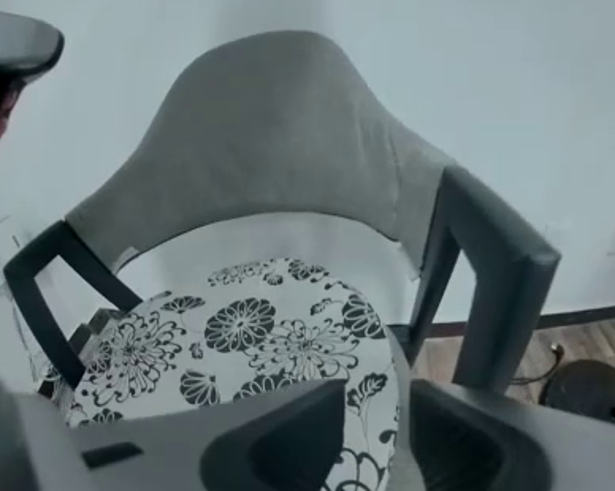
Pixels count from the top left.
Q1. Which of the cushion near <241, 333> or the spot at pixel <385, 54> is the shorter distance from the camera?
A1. cushion near <241, 333>

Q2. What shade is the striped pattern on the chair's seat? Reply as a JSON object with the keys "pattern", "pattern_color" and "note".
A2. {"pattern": "floral", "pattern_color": "black on white", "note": "The seat has a flower and leaf pattern, not stripes."}

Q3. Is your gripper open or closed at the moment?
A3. Open, at least partly

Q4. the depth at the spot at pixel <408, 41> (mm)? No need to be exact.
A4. 303

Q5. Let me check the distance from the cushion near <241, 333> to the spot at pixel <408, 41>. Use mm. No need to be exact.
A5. 491

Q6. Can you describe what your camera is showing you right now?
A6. I'm looking at a chair with a curved grey backrest and dark angular arms, standing near a pale wall. Its seat is white with a black floral pattern. A strip of wooden floor and a dark round object are visible to the right, and my gripper's fingers are at the bottom of the view.

